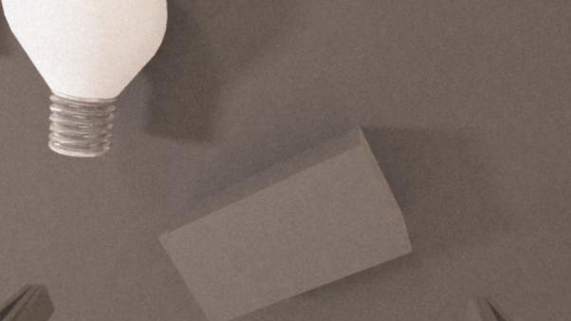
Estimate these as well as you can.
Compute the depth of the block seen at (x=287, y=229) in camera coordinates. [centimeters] 17.3 centimeters
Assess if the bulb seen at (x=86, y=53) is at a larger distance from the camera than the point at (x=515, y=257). no
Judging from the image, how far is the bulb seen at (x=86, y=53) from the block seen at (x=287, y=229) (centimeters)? 10.1 centimeters
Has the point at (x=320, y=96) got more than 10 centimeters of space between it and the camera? yes
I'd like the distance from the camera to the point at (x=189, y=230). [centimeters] 18.0 centimeters
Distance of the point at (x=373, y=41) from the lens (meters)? 0.182 meters
